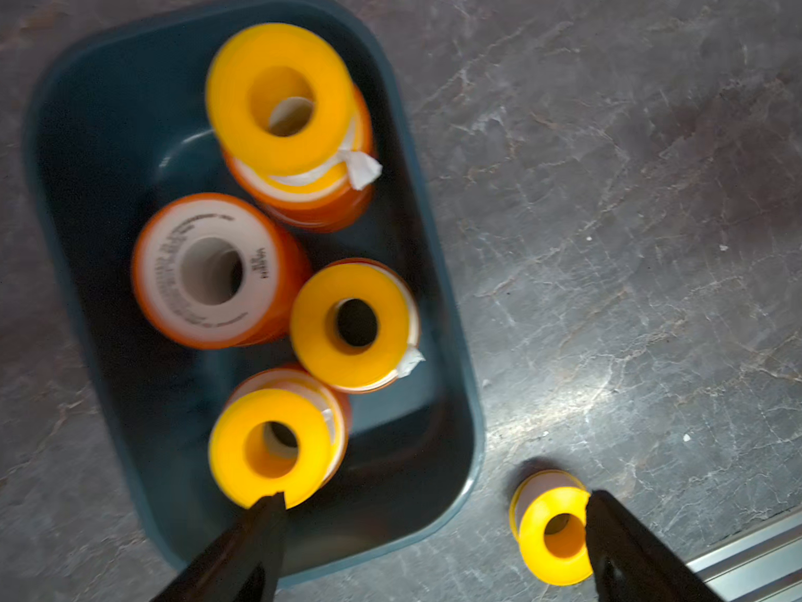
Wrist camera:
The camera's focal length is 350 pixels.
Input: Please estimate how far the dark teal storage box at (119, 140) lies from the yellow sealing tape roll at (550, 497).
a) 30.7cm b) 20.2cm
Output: a) 30.7cm
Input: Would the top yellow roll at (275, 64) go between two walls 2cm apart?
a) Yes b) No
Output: b) No
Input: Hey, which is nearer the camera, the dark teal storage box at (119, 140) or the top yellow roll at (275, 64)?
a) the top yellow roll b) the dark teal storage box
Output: a) the top yellow roll
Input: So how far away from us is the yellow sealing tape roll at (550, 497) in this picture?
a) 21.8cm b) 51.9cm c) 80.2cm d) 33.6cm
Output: a) 21.8cm
